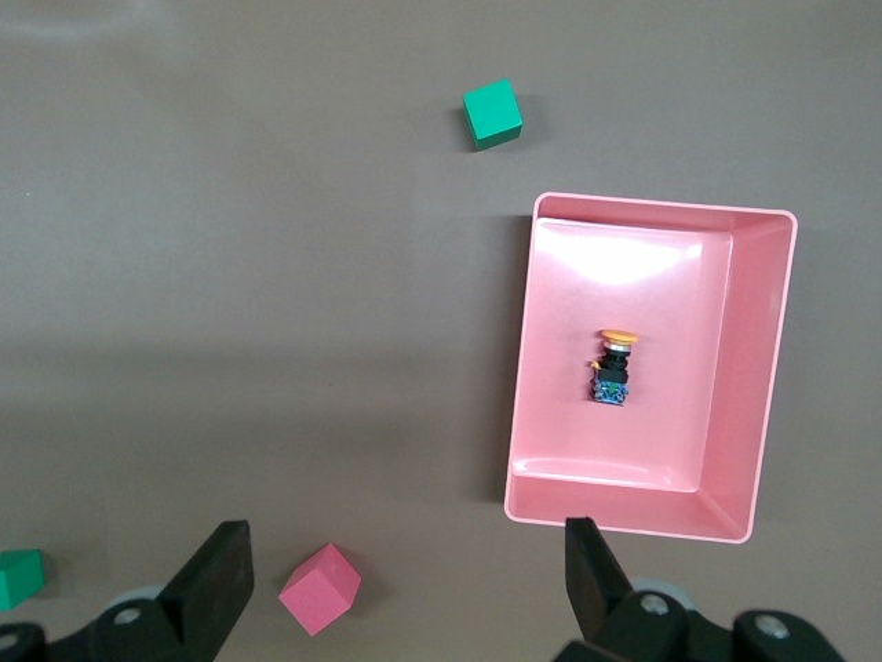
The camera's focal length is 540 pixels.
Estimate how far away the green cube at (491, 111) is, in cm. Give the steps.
Physical span ≈ 5.7 cm
Edge pixels: (484, 88), (502, 143)
Span in the image = √((502 − 484)² + (143 − 88)²) = 58 px
Depth = focal length × physical span ÷ span in the image = 540 × 5.7 ÷ 58 = 53.1 cm
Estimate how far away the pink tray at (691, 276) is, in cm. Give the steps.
Physical span ≈ 32.2 cm
Edge pixels: (633, 531), (666, 203)
Span in the image = √((666 − 633)² + (531 − 203)²) = 330 px
Depth = focal length × physical span ÷ span in the image = 540 × 32.2 ÷ 330 = 52.7 cm
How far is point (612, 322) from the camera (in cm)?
59.7
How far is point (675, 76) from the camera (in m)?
0.565
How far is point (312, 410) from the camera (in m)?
0.632
